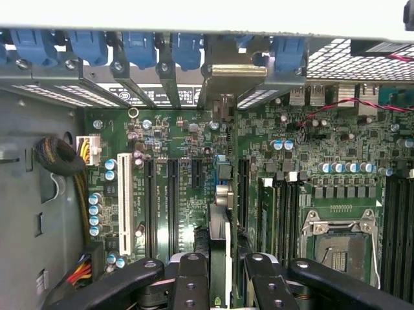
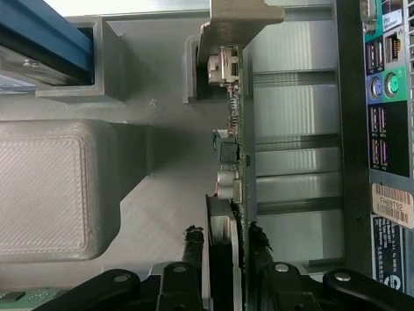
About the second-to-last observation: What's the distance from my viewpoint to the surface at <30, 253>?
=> Depth: 15.4 centimeters.
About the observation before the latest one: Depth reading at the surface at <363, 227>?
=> It's roughly 23.6 centimeters from the lens.
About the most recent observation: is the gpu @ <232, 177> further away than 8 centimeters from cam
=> yep
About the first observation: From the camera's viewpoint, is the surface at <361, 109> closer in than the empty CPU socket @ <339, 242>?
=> yep
